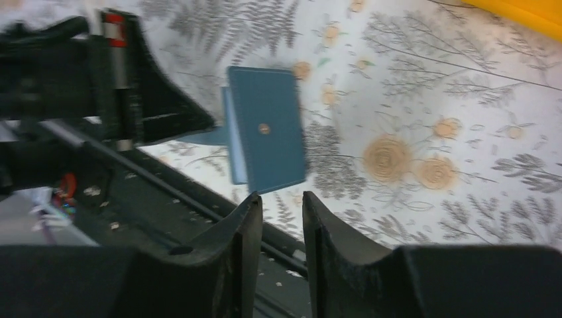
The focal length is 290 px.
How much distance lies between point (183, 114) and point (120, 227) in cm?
21.0

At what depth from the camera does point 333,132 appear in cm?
27.1

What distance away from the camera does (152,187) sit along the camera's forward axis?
1.161 ft

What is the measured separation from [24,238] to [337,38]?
0.553m

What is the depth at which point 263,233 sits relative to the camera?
30.8 cm

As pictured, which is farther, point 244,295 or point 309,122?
point 309,122

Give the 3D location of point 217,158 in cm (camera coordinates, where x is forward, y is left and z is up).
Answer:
(31.8, 7.4, 0.5)

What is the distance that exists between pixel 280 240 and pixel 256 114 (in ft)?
0.450

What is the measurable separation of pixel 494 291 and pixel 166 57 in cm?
36.8

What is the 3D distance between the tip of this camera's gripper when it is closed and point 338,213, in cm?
14.0

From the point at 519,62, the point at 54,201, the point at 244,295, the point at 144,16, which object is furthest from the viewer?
the point at 54,201

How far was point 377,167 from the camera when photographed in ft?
0.851

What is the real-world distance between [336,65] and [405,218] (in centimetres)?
15.2

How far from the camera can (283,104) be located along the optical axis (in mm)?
266

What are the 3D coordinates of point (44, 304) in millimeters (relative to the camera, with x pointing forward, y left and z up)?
(30, 25, -15)

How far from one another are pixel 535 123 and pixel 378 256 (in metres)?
0.231

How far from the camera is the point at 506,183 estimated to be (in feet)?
0.740

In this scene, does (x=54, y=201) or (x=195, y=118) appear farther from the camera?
(x=54, y=201)

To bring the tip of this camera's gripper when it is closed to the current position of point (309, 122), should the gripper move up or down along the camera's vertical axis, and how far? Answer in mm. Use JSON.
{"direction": "up", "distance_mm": 57}

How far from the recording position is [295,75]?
0.280 m

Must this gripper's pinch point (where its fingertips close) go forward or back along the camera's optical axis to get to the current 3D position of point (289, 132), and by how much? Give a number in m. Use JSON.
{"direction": "forward", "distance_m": 0.121}

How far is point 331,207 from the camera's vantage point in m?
0.277

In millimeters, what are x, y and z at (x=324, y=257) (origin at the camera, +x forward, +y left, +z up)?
(73, -10, -24)

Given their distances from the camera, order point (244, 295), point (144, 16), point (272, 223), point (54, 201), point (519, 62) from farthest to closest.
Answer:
point (54, 201) > point (144, 16) > point (272, 223) > point (519, 62) > point (244, 295)

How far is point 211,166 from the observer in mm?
322

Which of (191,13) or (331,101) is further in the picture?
(191,13)

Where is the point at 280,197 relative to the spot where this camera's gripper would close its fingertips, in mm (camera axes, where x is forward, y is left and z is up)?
(145, 2, -18)
